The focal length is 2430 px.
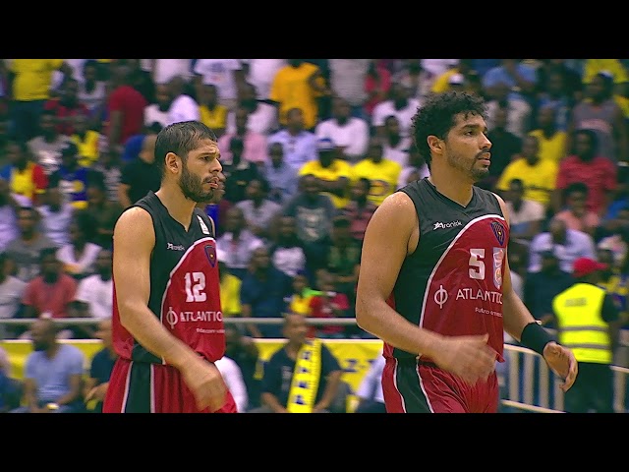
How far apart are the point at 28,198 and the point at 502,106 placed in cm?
483

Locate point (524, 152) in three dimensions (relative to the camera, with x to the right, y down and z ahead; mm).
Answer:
(2046, -810, 23672)

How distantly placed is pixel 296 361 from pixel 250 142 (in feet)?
17.7

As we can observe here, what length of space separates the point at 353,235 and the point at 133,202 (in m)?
2.11

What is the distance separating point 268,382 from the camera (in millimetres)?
19625

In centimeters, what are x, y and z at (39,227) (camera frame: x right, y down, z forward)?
(-263, -8, 2328)

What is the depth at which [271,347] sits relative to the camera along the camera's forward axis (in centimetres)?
2006

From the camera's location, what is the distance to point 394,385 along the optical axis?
11.8 m

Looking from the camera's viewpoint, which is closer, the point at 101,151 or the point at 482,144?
the point at 482,144

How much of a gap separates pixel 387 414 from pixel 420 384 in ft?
1.84

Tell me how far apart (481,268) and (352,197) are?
11.4 meters

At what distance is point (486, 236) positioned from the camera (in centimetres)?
1195

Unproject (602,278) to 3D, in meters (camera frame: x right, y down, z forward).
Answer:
(2.50, 0.37, 21.08)

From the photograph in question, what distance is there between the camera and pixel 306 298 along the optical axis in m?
21.4

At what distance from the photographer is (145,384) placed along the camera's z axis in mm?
12414

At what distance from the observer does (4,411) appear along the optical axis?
19.8 metres

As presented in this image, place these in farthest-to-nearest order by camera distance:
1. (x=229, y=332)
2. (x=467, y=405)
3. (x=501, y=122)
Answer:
(x=501, y=122) > (x=229, y=332) > (x=467, y=405)

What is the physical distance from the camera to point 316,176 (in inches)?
922

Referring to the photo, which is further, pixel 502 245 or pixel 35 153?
pixel 35 153

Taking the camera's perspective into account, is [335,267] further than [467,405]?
Yes

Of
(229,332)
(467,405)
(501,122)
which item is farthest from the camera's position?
(501,122)

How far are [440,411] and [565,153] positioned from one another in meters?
12.7

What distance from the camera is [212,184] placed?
12789 millimetres
